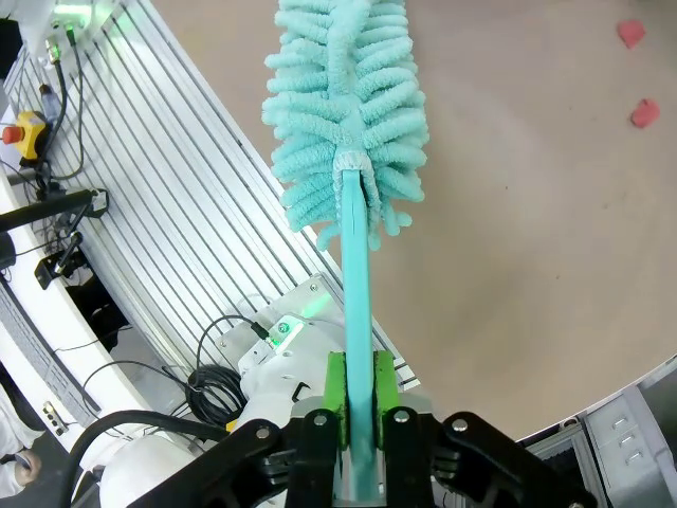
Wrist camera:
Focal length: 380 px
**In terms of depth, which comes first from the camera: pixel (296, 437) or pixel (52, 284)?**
Should be pixel (296, 437).

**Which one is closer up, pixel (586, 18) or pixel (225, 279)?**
It looks like pixel (586, 18) is nearer.

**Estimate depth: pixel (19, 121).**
Approximately 545mm.

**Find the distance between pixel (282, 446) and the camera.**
About 99mm.

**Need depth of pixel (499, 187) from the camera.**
327mm from the camera.

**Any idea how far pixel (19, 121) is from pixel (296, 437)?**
About 843mm apart.

